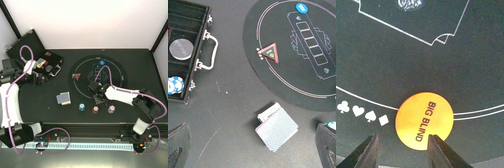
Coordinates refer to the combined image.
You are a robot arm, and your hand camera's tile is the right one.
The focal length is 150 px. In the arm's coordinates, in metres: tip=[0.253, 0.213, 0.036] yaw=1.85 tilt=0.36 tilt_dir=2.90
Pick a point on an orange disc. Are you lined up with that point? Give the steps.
Orange disc: at (424, 121)
Going straight down, the gripper lands at: (398, 128)
Offset right in the image ≈ 0.021 m
Offset up in the image ≈ 0.005 m
Image right, in the arm's axes = (cos(yaw), sin(yaw)) = (cos(1.85), sin(1.85)) = (-0.276, 0.961)
Image up, in the arm's axes = (-sin(yaw), cos(yaw)) = (-0.961, -0.276)
Move = offset right * image right + offset up * image up = 0.021 * (-0.276, 0.961) + 0.005 * (-0.961, -0.276) = (-0.011, 0.019) m
Target = tip + move = (0.253, 0.213) + (-0.011, 0.019) = (0.242, 0.232) m
Distance to move = sqrt((-0.011)^2 + 0.019^2) = 0.022 m
Lined up (within 0.02 m)? 0.022 >= 0.02, so no
